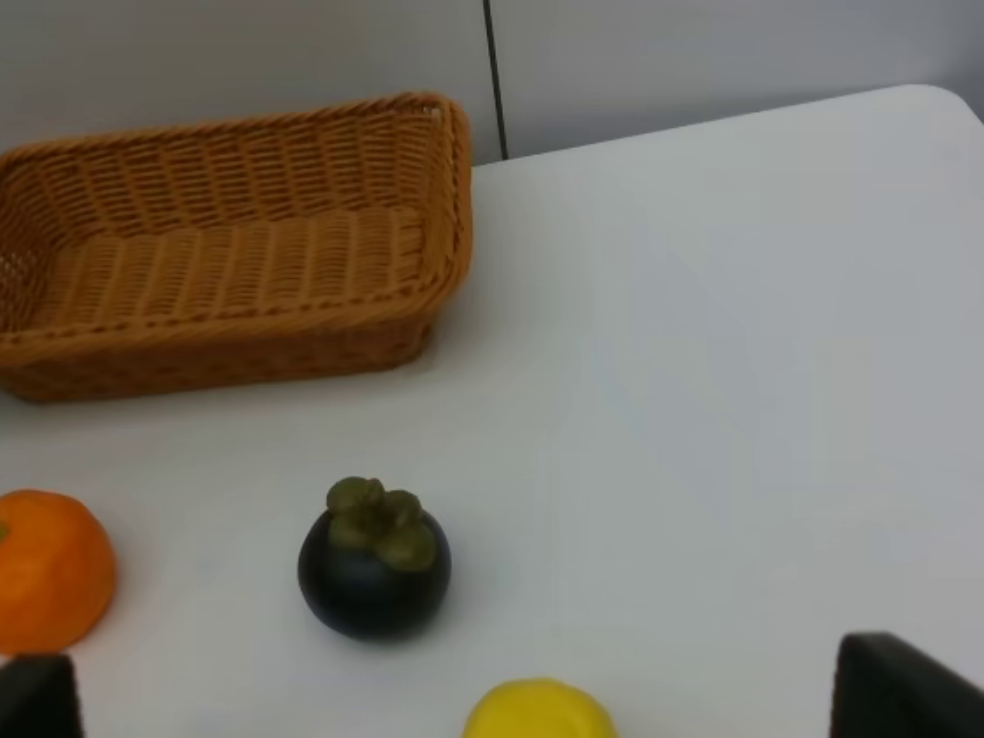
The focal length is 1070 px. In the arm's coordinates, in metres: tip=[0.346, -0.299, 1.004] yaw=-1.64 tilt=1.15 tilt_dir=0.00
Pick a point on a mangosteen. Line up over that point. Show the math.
Mangosteen: pixel (373, 563)
Spot straight below the gripper: below the picture
Error right in the picture ≈ -0.046 m
Error up in the picture ≈ 0.180 m
Picture right, in the arm's axes = (cos(yaw), sin(yaw)) = (cos(-1.64), sin(-1.64)) = (-0.069, -0.998)
Picture up, in the arm's axes = (-sin(yaw), cos(yaw)) = (0.998, -0.069)
Move = error right * picture right + error up * picture up = -0.046 * (-0.069, -0.998) + 0.180 * (0.998, -0.069) = (0.183, 0.033) m
Target = tip + move = (0.346, -0.299) + (0.183, 0.033) = (0.529, -0.266) m
Length of the move = sqrt(0.183^2 + 0.033^2) = 0.186 m
Lined up before the move (within 0.02 m)? 0.186 >= 0.02, so no
